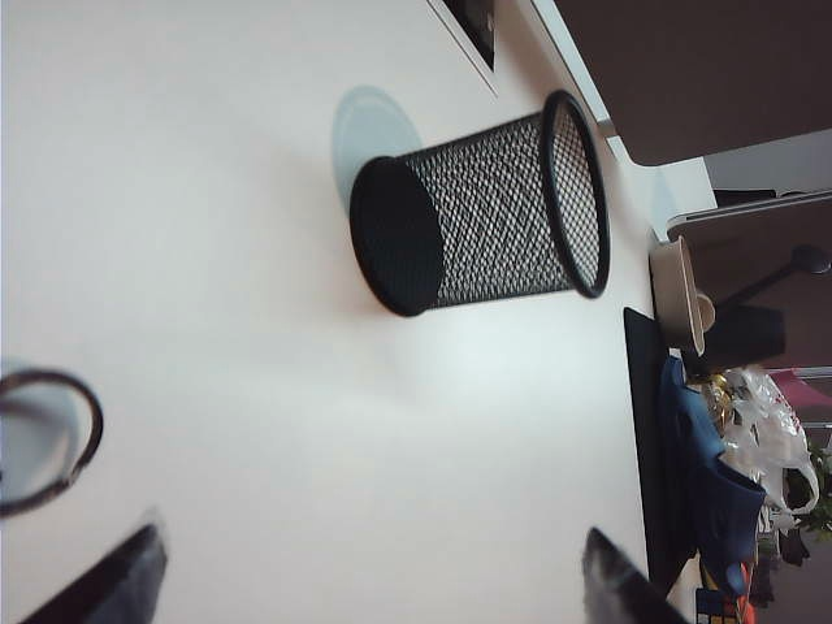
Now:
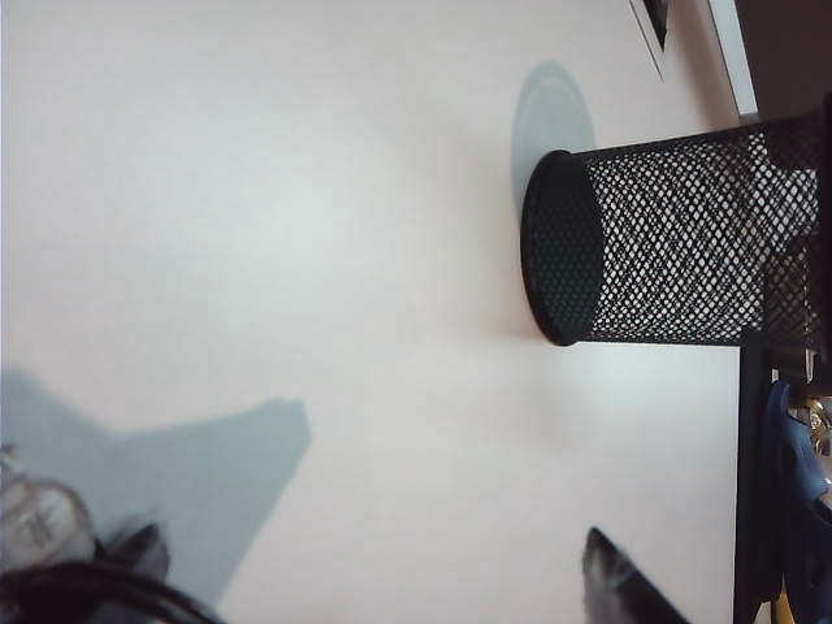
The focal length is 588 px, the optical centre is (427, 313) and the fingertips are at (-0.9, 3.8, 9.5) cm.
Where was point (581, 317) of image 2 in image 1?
[425, 290]
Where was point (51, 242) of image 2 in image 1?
out of view
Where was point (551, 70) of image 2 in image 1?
[368, 92]
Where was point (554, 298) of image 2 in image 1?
[393, 277]
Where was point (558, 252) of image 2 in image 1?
[387, 238]
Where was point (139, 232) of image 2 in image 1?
out of view
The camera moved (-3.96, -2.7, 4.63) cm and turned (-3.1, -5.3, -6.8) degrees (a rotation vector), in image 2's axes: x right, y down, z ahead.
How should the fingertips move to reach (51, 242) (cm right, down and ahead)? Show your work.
Same point in image 1: out of view, so can't triangulate
Depth by eye: about 9.2 cm
Right of the camera = (x - centre x) * depth / focal length = (51 - 427) * 9.2 / 588 = -5.9 cm
Down from the camera = (y - centre y) * depth / focal length = (242 - 313) * 9.2 / 588 = -1.1 cm
From the fingertips = (right, down, depth) - fingertips = (-5.9, -1.1, 9.2) - (-0.9, 3.8, 9.5) = (-5.0, -4.9, -0.3) cm
Between the fingers? no
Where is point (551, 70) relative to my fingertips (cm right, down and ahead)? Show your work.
Same point in image 1: (368, 92)
Lens distortion: small
Corrected for the turn = (368, 92) rotated by (3.1, 5.3, 6.8) degrees = (451, 53)
Shift in x = 451 - 551 = -100 px
Pixels from centre = 451 - 427 = 24 px
Depth = (focal length * move right - pixels from centre * move ahead) / shift = (588 * (-3.96) - 24 * 4.63) / (-100) = (-2328.48 - 111.12) / (-100) = -2439.6 / (-100) = 24.4 cm
Right of the camera = (x - centre x) * depth / focal length = (551 - 427) * 24.4 / 588 = 5.1 cm
Down from the camera = (y - centre y) * depth / focal length = (70 - 313) * 24.4 / 588 = -10.1 cm
From the fingertips = (right, down, depth) - fingertips = (5.1, -10.1, 24.4) - (-0.9, 3.8, 9.5) = (6.0, -13.9, 14.9) cm
Between the fingers? no
